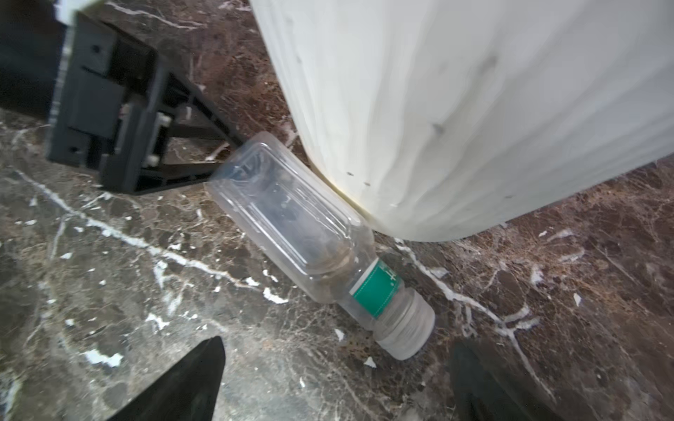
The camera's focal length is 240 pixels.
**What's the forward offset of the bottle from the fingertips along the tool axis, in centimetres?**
~6.3 centimetres.

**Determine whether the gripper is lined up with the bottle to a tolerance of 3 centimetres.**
Yes.

